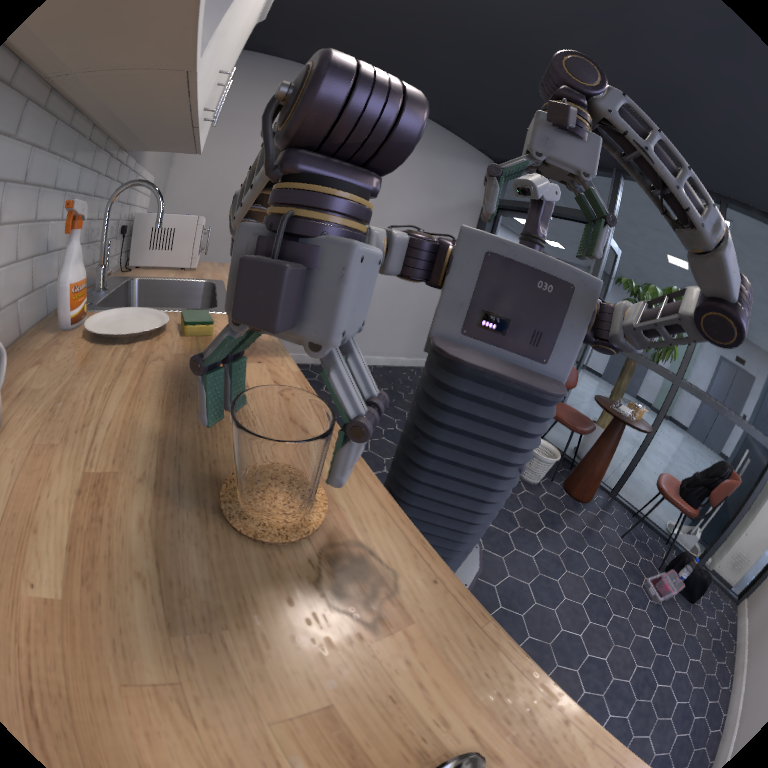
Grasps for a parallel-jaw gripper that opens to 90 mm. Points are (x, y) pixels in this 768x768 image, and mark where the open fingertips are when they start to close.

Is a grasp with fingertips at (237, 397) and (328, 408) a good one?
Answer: No

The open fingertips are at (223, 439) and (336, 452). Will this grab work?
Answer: Yes

